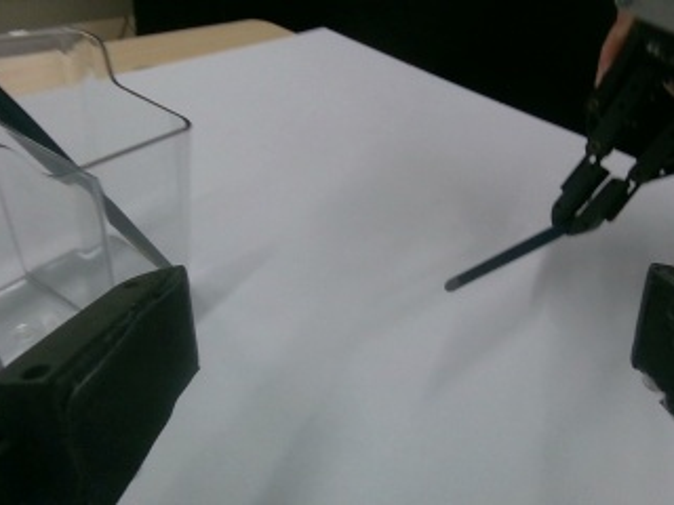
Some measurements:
Question: Tell me if point (540, 325) is beyond 17 cm from the camera. True or false?
Answer: true

Question: From the camera, how far is point (76, 142) in centimeters?
Answer: 20.0 cm

Question: how far away is point (194, 253) from the camera in this shot
Measure in centimeters.
Answer: 24.5 cm

Question: Which one is closer to the lens, point (578, 445) or point (22, 76), in this image?
Answer: point (22, 76)

